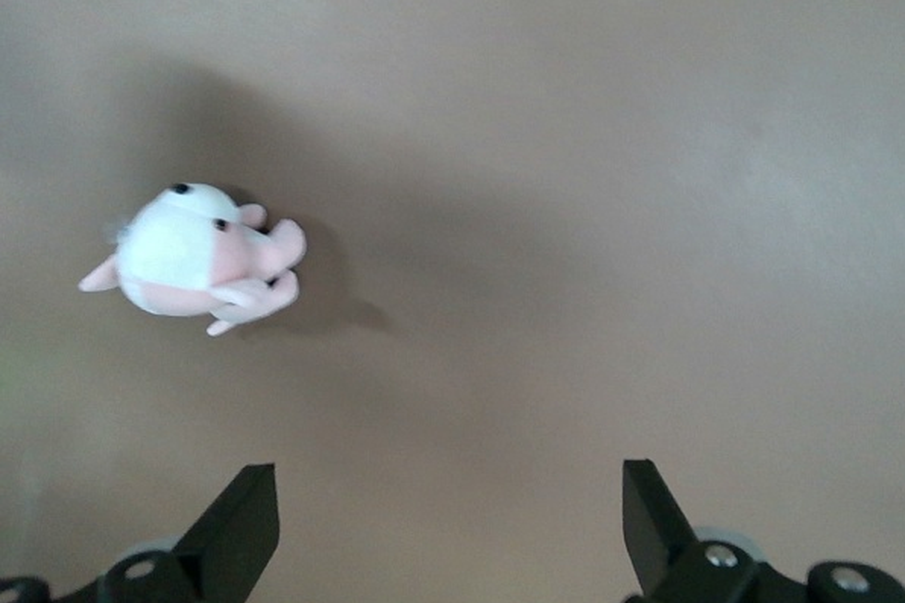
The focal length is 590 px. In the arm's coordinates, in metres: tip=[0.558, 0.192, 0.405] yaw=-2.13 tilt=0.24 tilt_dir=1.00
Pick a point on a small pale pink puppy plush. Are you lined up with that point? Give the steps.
Small pale pink puppy plush: at (190, 255)
Going straight down, the gripper lands at: (576, 272)
Offset right in the picture ≈ -0.298 m
Offset up in the picture ≈ 0.029 m
Picture right, in the arm's axes = (cos(yaw), sin(yaw)) = (cos(-2.13), sin(-2.13)) = (-0.531, -0.848)
Picture up, in the arm's axes = (-sin(yaw), cos(yaw)) = (0.848, -0.531)
Move = offset right * picture right + offset up * picture up = -0.298 * (-0.531, -0.848) + 0.029 * (0.848, -0.531) = (0.183, 0.237) m
Goal = tip + move = (0.558, 0.192) + (0.183, 0.237) = (0.741, 0.429) m
Distance to move = sqrt(0.183^2 + 0.237^2) = 0.299 m
Lined up (within 0.02 m)? 0.299 >= 0.02, so no
